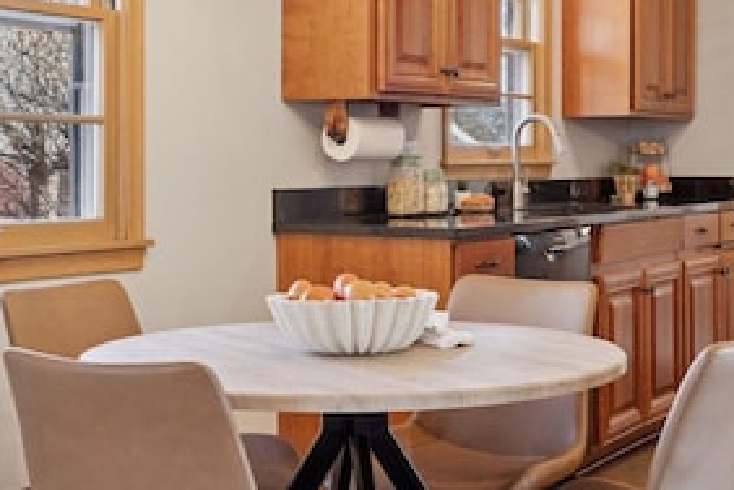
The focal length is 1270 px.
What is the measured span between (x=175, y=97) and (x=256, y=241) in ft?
1.77

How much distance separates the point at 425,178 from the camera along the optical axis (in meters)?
4.30

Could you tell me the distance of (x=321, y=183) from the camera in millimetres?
4056

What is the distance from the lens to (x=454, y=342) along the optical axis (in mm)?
2418

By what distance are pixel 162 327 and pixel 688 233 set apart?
100 inches

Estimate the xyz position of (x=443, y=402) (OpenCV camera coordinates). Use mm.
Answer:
(119, 242, 1977)

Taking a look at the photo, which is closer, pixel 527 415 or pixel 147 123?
pixel 527 415

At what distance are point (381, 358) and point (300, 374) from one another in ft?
0.72

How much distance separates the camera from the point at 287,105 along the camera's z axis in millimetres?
3893

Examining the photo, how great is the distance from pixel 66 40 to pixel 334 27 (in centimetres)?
88

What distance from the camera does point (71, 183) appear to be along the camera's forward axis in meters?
3.24

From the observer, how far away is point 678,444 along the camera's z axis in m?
1.87

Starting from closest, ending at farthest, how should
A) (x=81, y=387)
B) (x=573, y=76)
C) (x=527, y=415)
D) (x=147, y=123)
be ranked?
(x=81, y=387) < (x=527, y=415) < (x=147, y=123) < (x=573, y=76)

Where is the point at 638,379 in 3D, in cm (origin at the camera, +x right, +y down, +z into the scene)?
(102, 50, 480)

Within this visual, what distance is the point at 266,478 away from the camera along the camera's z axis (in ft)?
8.92

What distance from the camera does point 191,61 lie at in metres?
3.50

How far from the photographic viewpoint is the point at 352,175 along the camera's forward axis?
4.20m

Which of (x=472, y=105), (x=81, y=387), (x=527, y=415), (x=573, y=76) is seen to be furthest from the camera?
(x=573, y=76)

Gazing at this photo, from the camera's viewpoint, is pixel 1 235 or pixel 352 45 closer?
pixel 1 235

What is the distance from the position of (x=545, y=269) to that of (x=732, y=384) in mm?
2130

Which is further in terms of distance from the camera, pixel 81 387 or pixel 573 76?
pixel 573 76

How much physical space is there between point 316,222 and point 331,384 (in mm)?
1931

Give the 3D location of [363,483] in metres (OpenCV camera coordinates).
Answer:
(-0.01, 0.44, 2.41)
